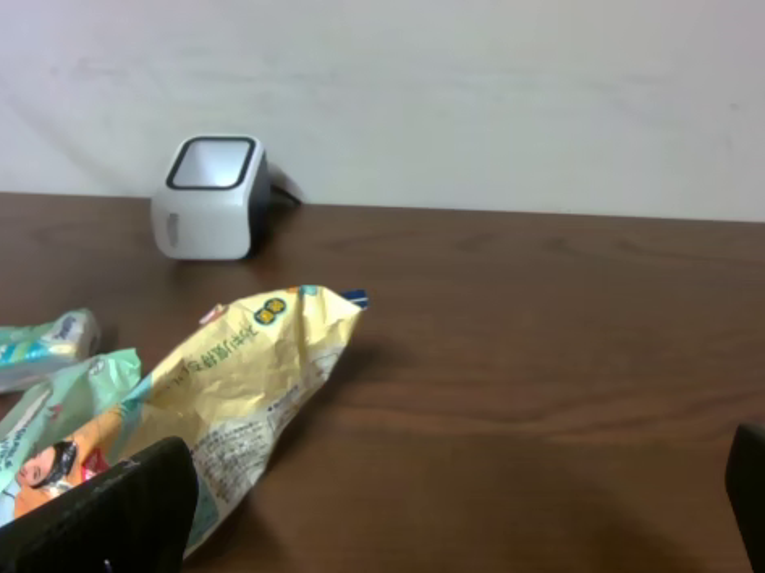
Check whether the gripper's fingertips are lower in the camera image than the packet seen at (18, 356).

yes

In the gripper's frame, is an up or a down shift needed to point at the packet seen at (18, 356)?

down

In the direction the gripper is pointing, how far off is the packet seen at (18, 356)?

20 cm

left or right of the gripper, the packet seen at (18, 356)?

left

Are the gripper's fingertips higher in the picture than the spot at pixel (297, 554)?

yes

